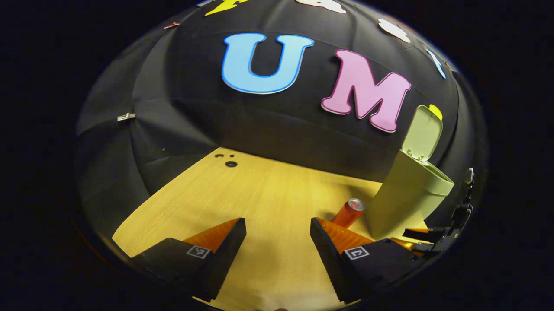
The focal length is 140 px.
Q: Can you tell how far point (275, 128) is from the camera? Roughly is fine. Tell me briefly.
A: From the lens, point (275, 128) is about 557 millimetres away.
Q: Estimate how far from the lens point (359, 222) is. Roughly is fine. Tell me briefly.
A: In camera coordinates, point (359, 222) has a depth of 361 millimetres.
Q: Is the camera more than 240 millimetres away from point (200, 197)?
A: Yes.
